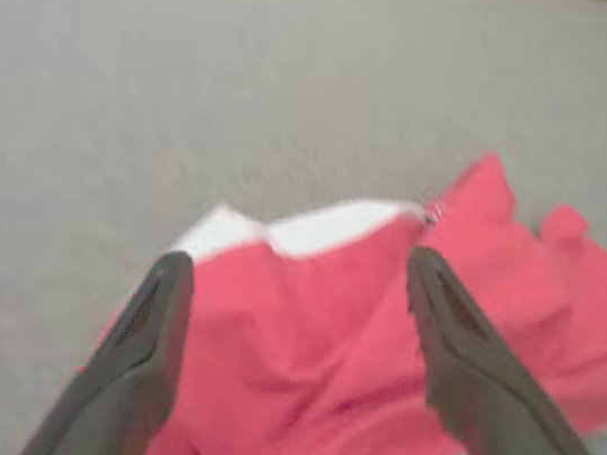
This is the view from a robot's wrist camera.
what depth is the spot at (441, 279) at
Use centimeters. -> 9.5 cm
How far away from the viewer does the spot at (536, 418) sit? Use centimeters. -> 7.0 cm
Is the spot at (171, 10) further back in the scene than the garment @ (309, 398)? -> yep
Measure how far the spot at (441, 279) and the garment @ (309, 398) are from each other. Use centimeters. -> 11.0 cm
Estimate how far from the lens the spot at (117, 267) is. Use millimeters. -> 225 mm
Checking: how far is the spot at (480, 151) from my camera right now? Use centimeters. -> 35.5 cm
